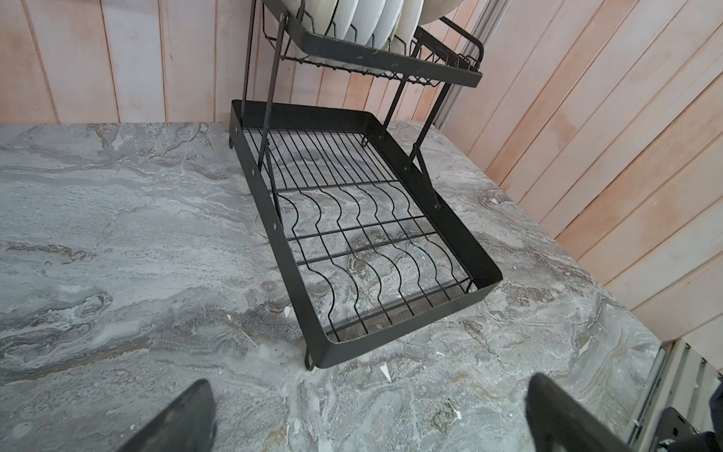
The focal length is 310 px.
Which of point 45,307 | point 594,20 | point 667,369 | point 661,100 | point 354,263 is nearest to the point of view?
point 45,307

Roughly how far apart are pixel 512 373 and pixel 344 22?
448 millimetres

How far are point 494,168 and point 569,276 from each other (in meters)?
0.338

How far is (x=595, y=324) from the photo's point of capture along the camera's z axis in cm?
55.5

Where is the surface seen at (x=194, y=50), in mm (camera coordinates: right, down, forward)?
(-266, -263, 502)

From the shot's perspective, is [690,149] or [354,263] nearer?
[354,263]

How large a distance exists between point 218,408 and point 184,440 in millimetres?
253

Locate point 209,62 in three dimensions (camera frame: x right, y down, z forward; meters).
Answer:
(-0.254, -0.256, 0.524)

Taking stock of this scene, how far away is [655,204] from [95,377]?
0.899 meters

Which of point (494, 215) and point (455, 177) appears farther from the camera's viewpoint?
point (455, 177)

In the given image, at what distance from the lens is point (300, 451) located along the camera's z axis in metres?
0.294

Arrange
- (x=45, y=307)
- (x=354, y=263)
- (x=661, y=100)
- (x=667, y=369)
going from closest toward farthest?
(x=45, y=307), (x=354, y=263), (x=667, y=369), (x=661, y=100)

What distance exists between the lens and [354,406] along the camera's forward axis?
0.334m

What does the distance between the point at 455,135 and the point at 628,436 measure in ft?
2.379

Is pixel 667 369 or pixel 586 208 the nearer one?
pixel 667 369

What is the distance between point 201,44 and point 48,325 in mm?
412

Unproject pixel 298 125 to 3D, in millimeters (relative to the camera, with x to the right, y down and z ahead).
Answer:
(-118, -176, 589)

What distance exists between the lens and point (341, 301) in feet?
1.346

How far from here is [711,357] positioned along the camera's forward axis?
1.951 feet

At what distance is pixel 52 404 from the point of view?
0.261 m

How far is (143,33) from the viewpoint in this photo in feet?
1.489

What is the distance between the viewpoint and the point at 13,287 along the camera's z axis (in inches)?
11.92

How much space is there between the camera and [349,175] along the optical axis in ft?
1.901
